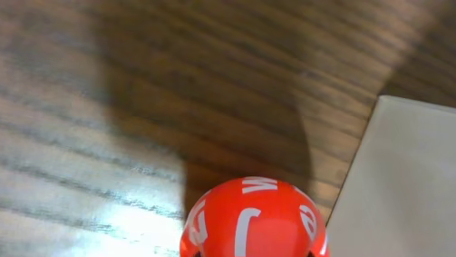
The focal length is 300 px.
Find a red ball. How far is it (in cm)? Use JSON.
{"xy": [255, 230], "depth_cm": 8.2}
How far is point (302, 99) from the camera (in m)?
0.118
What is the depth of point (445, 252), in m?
0.087
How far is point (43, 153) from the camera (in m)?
0.098
